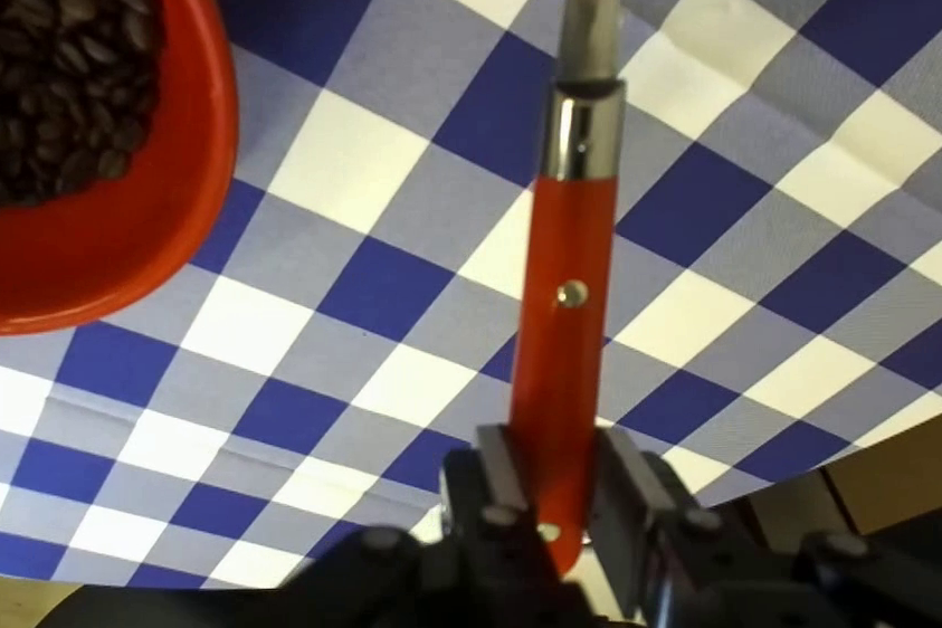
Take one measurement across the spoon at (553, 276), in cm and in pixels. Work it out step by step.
Real size ≈ 1.5 cm
Edge pixels: (524, 274), (607, 282)
Apparent size = √((607 − 524)² + (282 − 274)²) = 83 px
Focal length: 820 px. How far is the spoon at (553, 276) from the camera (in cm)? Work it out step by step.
Distance = focal length × real size ÷ apparent size = 820 × 1.5 ÷ 83 = 14.8 cm
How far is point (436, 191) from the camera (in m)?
0.289
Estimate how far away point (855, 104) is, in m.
0.272
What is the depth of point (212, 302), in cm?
32.3
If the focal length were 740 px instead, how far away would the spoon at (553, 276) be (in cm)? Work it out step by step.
Distance = focal length × real size ÷ apparent size = 740 × 1.5 ÷ 83 = 13.4 cm
